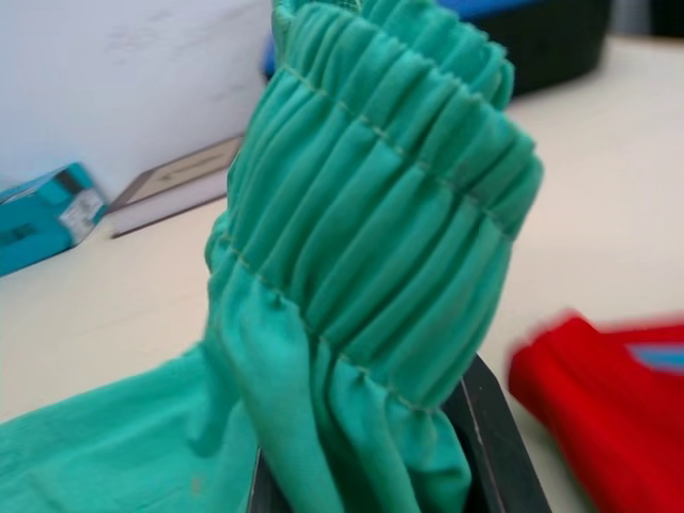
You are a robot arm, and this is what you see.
distance from camera to pixel [306, 224]? In cm, please. Answer: 6.3 cm
What's the depth to pixel [338, 213]? In cm, please. Answer: 6.1 cm
what is distance of pixel [252, 187] to the camera
In cm, please. Answer: 6.7 cm
Checking: how far is pixel [435, 419] from my camera right now? In cm, please. Answer: 6.0 cm
